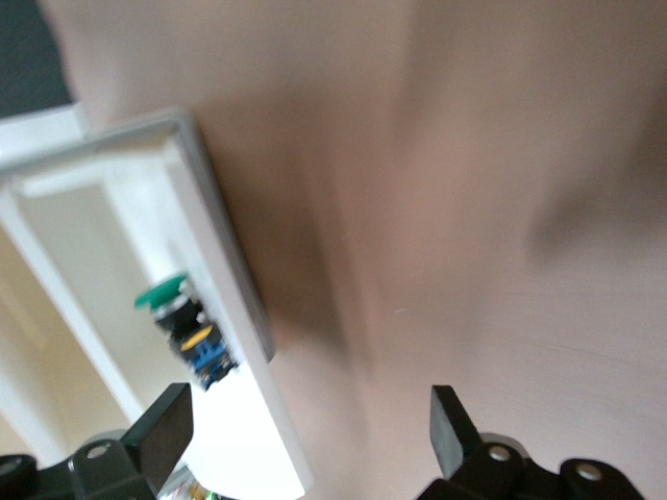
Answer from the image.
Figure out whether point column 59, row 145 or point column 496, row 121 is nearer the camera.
Point column 496, row 121
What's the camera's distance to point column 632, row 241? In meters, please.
0.135 meters
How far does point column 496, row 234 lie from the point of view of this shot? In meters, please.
0.175 meters
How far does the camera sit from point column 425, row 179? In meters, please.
0.192 meters
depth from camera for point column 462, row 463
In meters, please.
0.105 meters
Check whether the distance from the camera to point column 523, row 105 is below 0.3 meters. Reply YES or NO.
YES
